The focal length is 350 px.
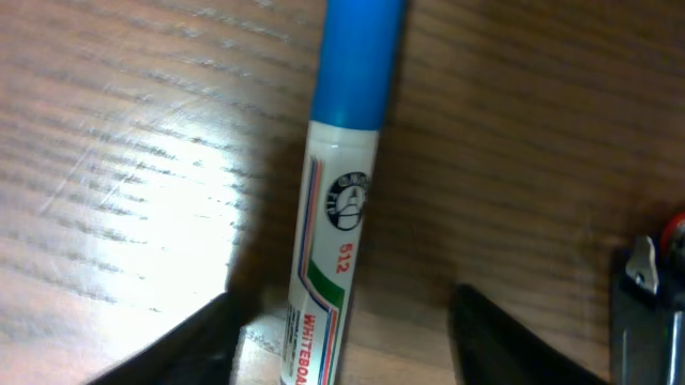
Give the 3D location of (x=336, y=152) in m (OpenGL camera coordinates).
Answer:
(-0.001, 0.008, -0.070)

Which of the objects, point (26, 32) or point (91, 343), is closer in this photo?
point (26, 32)

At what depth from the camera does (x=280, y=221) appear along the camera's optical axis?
90mm

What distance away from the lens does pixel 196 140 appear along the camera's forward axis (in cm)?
8.3

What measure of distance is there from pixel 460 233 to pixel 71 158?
10.0 cm

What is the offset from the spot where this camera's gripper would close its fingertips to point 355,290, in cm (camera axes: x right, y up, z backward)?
(0.5, 0.7, -0.3)

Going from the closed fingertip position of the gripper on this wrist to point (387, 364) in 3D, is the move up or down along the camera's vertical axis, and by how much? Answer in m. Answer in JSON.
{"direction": "down", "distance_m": 0.018}

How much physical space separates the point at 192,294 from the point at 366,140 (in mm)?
67

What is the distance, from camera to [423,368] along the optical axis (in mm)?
107

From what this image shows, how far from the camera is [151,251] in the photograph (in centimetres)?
9.2

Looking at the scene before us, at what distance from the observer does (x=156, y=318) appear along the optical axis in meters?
0.099

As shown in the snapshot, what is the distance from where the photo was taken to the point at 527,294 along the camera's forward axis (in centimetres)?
9.9

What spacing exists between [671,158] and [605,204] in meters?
0.019

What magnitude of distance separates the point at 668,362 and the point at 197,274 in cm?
12.0

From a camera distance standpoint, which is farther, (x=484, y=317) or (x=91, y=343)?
(x=91, y=343)

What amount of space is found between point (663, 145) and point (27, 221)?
0.163 metres

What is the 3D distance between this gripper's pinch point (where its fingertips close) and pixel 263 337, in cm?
2.5

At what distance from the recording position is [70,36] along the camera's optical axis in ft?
0.248

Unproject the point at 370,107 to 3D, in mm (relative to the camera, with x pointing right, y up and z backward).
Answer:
(6, 16, -68)

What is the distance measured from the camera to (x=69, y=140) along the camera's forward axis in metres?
0.083

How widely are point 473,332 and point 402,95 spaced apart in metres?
0.060

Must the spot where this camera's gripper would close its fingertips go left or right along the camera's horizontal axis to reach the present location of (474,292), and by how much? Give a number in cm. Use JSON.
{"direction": "right", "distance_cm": 3.5}

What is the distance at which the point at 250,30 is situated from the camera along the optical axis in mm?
76

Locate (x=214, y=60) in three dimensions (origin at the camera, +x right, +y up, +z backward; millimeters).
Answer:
(-28, 29, -78)
